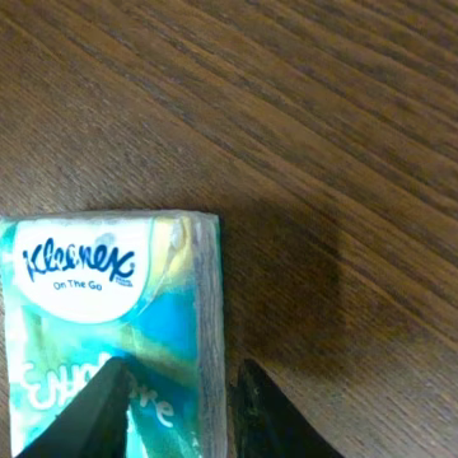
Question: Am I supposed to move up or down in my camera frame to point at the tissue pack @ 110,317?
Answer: up

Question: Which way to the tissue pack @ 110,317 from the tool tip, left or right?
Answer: left

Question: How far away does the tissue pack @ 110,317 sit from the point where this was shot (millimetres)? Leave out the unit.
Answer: 88

